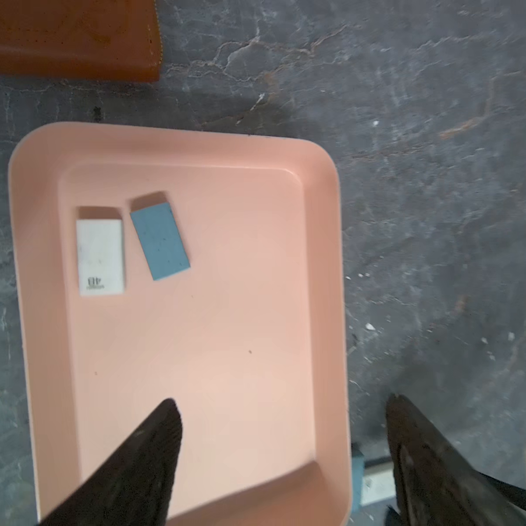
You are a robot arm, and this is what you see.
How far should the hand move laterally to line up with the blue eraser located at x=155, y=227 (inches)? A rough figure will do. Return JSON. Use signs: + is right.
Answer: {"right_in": -3}
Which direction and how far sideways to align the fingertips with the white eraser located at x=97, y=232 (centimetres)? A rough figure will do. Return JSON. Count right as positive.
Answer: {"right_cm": -11}
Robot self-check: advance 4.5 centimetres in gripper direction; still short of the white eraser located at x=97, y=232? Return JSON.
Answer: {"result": true}
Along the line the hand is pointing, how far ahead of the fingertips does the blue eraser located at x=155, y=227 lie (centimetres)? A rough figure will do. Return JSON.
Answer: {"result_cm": 11}
